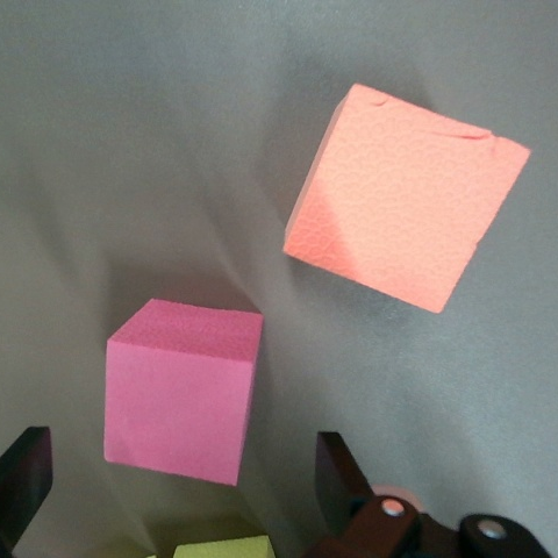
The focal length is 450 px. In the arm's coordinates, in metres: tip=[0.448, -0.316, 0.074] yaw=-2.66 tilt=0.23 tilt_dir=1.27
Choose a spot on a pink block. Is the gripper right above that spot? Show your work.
Pink block: at (181, 359)
Spot straight below the gripper: (196, 420)
Gap right in the image ≈ -0.005 m
Gap up in the image ≈ 0.027 m
Image right, in the arm's axes = (cos(yaw), sin(yaw)) = (cos(-2.66), sin(-2.66)) = (-0.886, -0.463)
Image up, in the arm's axes = (-sin(yaw), cos(yaw)) = (0.463, -0.886)
Move = gap right × image right + gap up × image up = -0.005 × (-0.886, -0.463) + 0.027 × (0.463, -0.886) = (0.017, -0.022) m
New position = tip + move = (0.448, -0.316) + (0.017, -0.022) = (0.465, -0.338) m
Length of the move = √(0.017² + (-0.022)²) = 0.028 m
Lined up (within 0.02 m)? 0.028 ≥ 0.02, so no
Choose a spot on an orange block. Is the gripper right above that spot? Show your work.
Orange block: at (407, 186)
Spot straight below the gripper: (196, 420)
Gap right in the image ≈ 0.075 m
Gap up in the image ≈ 0.094 m
Image right, in the arm's axes = (cos(yaw), sin(yaw)) = (cos(-2.66), sin(-2.66)) = (-0.886, -0.463)
Image up, in the arm's axes = (-sin(yaw), cos(yaw)) = (0.463, -0.886)
Move = gap right × image right + gap up × image up = 0.075 × (-0.886, -0.463) + 0.094 × (0.463, -0.886) = (-0.023, -0.118) m
New position = tip + move = (0.448, -0.316) + (-0.023, -0.118) = (0.425, -0.434) m
Length of the move = √((-0.023)² + (-0.118)²) = 0.120 m
Lined up (within 0.02 m)? 0.120 ≥ 0.02, so no
